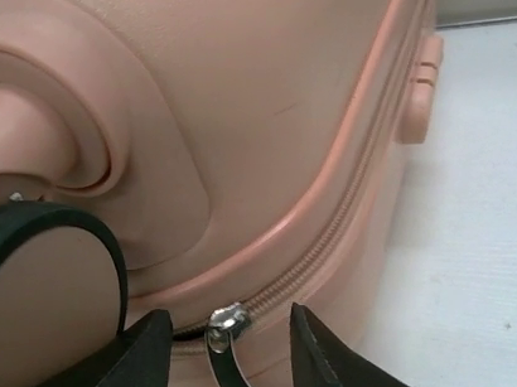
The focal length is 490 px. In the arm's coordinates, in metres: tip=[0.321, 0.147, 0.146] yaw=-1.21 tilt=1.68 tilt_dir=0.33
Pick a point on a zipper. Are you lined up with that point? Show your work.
Zipper: pixel (342, 216)
Going straight down, the gripper lands at: (266, 385)
Gap right in the picture ~ 0.038 m
Gap up in the picture ~ 0.045 m
Picture right, in the arm's axes = (cos(yaw), sin(yaw)) = (cos(-1.21), sin(-1.21)) = (0.353, -0.936)
Picture up, in the arm's axes = (-sin(yaw), cos(yaw)) = (0.936, 0.353)
Move = gap right * picture right + gap up * picture up = 0.038 * (0.353, -0.936) + 0.045 * (0.936, 0.353) = (0.056, -0.020) m
Goal = tip + move = (0.321, 0.147) + (0.056, -0.020) = (0.377, 0.127) m
Distance to move = sqrt(0.056**2 + (-0.020)**2) = 0.059 m
Lined up (within 0.02 m)? 0.059 >= 0.02, so no
